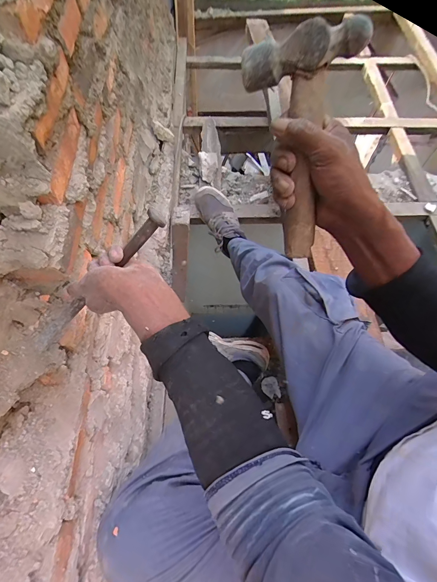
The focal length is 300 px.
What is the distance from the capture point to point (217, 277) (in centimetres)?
188.6

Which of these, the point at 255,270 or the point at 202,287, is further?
the point at 202,287

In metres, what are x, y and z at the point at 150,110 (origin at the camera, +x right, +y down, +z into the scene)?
(-0.221, -0.587, 0.977)

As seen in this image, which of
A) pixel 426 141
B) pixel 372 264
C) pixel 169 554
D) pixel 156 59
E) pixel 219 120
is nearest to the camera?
pixel 372 264

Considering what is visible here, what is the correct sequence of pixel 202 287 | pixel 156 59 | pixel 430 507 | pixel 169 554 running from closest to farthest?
1. pixel 430 507
2. pixel 169 554
3. pixel 156 59
4. pixel 202 287

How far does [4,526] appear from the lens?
382 millimetres

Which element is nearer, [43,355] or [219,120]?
[43,355]

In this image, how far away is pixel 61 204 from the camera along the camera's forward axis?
1.496 feet

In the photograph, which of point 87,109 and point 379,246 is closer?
point 379,246

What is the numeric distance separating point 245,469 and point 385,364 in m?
0.36

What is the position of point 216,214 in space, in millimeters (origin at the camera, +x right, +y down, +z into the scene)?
(-8, -259, 1015)

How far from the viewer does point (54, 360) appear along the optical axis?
0.45 meters

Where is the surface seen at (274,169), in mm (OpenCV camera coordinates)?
(60, -130, 321)

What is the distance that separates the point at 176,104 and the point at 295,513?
55.00 inches

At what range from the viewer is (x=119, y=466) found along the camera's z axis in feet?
1.86

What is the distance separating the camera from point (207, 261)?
1772mm

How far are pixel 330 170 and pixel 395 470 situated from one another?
36.4 centimetres

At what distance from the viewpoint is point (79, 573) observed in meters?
0.45

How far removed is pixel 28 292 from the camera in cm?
47.1

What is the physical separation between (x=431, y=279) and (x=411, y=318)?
0.05m

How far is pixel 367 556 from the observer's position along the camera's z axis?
0.665ft

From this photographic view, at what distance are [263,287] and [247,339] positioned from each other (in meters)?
0.23

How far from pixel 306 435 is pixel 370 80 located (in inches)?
62.38
